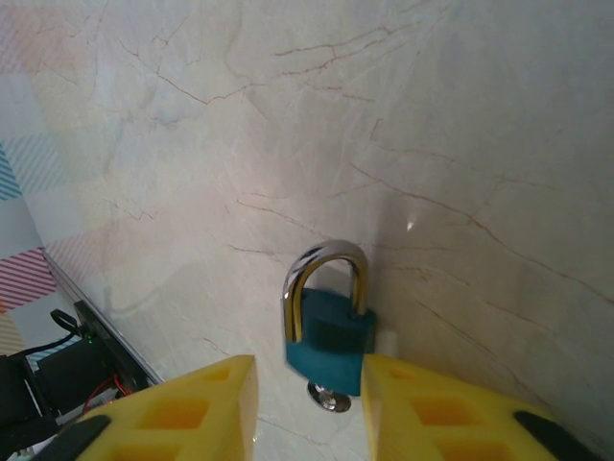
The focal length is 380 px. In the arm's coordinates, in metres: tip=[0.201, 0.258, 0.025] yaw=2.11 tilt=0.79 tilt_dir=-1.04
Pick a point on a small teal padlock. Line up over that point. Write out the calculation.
Small teal padlock: at (329, 327)
Spot straight below the gripper: (315, 368)
Offset right in the image ≈ 0.001 m
Offset up in the image ≈ 0.012 m
Image right, in the arm's axes = (cos(yaw), sin(yaw)) = (cos(2.11), sin(2.11)) = (-0.513, 0.858)
Image up, in the arm's axes = (-sin(yaw), cos(yaw)) = (-0.858, -0.513)
Move = offset right × image right + offset up × image up = 0.001 × (-0.513, 0.858) + 0.012 × (-0.858, -0.513) = (-0.011, -0.005) m
New position = tip + move = (0.201, 0.258) + (-0.011, -0.005) = (0.190, 0.253) m
Distance to move = √((-0.011)² + (-0.005)²) = 0.012 m
Already lined up (within 0.02 m)? 0.012 < 0.02, so yes
